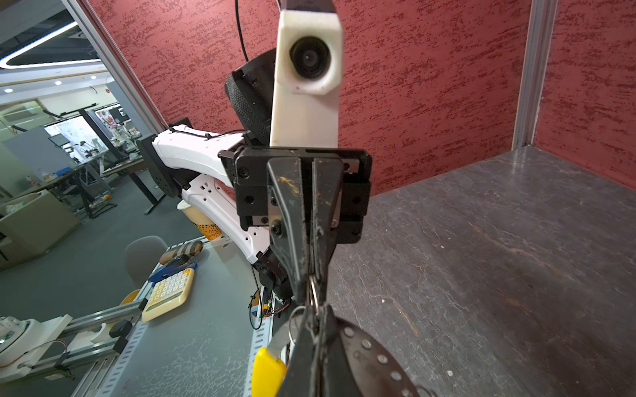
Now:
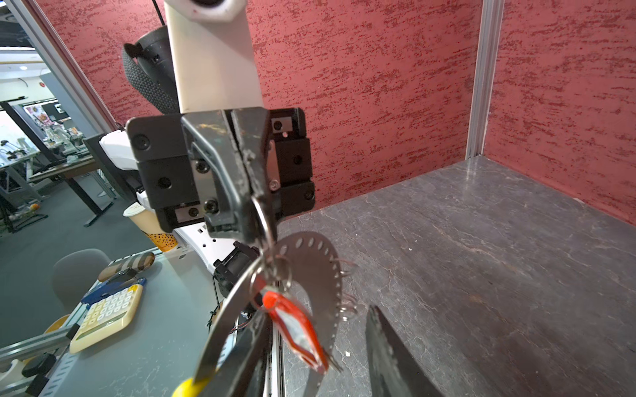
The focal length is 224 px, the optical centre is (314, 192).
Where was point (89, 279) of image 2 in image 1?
[152, 261]
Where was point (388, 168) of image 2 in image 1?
[422, 162]
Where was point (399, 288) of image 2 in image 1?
[429, 286]
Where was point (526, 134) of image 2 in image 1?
[587, 121]
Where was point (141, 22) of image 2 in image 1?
[187, 38]
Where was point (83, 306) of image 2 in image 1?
[149, 284]
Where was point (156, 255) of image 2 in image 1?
[204, 243]
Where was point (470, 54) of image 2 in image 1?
[518, 33]
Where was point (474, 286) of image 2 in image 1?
[511, 288]
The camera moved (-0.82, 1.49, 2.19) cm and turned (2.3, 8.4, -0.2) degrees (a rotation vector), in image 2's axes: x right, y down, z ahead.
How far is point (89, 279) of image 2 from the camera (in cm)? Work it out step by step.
Same point in image 1: (152, 261)
Lens distortion: small
Without the rotation = (152, 261) rotated by (-2.3, -8.4, 0.2) degrees = (92, 280)
Disparity in x = 92 - 89 = 3 px, too small to triangulate
Estimated depth ≈ 83.5 cm
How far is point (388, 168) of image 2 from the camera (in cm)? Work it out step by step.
Same point in image 1: (422, 162)
Lens distortion: small
Without the rotation = (422, 162) rotated by (-2.3, -8.4, 0.2) degrees = (384, 173)
Disparity in y = 173 - 168 = 5 px, too small to triangulate
Estimated depth ≈ 76.7 cm
